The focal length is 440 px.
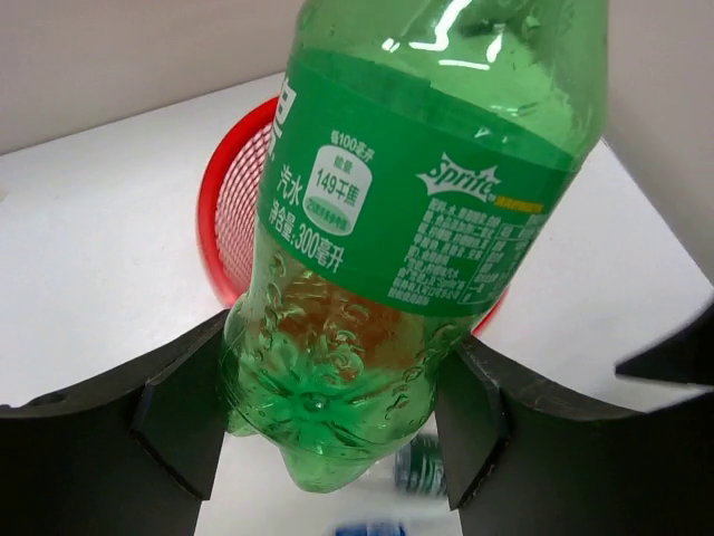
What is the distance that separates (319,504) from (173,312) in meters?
0.27

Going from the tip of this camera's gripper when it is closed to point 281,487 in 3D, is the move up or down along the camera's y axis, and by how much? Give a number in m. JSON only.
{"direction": "down", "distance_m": 0.212}

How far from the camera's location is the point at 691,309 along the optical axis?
0.61 meters

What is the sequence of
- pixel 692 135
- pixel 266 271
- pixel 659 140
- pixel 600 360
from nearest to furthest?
pixel 266 271 < pixel 600 360 < pixel 692 135 < pixel 659 140

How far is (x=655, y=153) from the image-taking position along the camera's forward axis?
675 millimetres

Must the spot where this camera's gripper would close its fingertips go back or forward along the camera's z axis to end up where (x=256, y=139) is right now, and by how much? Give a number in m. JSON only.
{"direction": "forward", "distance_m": 0.205}

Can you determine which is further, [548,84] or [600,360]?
[600,360]

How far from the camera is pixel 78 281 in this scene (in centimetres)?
49.7

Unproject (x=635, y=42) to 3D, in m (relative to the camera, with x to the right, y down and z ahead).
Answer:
(0.421, -0.336, 0.635)

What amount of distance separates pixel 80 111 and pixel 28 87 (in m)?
0.06

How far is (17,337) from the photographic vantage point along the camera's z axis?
0.47 metres

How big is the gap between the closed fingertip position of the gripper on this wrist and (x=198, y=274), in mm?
410

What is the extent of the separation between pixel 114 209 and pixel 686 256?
796mm

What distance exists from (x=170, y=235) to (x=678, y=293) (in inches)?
27.53

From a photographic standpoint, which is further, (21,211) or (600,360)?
(600,360)

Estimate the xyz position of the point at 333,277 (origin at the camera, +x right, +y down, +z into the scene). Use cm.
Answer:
(-0.3, 0.1, 8.8)

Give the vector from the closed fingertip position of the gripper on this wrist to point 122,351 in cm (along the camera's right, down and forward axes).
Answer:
(-24.5, 7.1, 33.2)

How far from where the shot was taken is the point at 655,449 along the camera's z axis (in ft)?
0.10

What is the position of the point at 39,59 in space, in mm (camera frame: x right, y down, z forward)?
(-344, -236, 482)

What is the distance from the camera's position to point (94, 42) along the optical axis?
491mm

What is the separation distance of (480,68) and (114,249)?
0.54 m

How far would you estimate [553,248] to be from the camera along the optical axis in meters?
0.61

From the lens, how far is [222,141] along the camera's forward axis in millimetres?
347

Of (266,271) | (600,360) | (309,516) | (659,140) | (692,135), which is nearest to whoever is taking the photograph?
(266,271)

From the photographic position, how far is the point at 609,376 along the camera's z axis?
0.56 m

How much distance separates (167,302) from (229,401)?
0.44 meters
